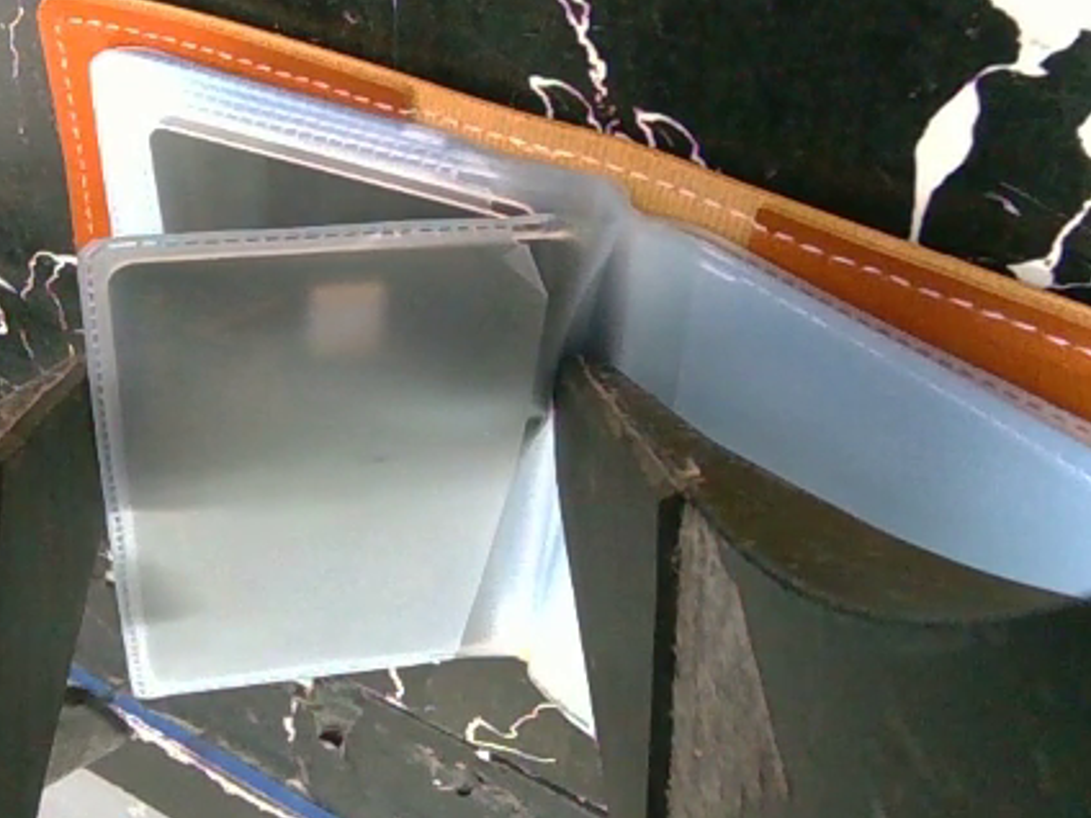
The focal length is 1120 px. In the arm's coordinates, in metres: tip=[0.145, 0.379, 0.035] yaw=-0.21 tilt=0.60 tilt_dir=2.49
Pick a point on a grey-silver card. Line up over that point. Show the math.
Grey-silver card: at (312, 469)
Going straight down, the gripper lands at: (329, 380)
Gap right in the picture ≈ 0.004 m
Gap up in the picture ≈ -0.004 m
Picture right, in the arm's axes = (cos(yaw), sin(yaw)) = (cos(-0.21), sin(-0.21)) = (0.978, -0.208)
Picture up, in the arm's axes = (-sin(yaw), cos(yaw)) = (0.208, 0.978)
Move = gap right × picture right + gap up × picture up = 0.004 × (0.978, -0.208) + (-0.004) × (0.208, 0.978) = (0.003, -0.005) m
Target = tip + move = (0.145, 0.379) + (0.003, -0.005) = (0.148, 0.374) m
Distance to move = √(0.003² + (-0.005)²) = 0.006 m
Already lined up (within 0.02 m)? 0.006 < 0.02, so yes
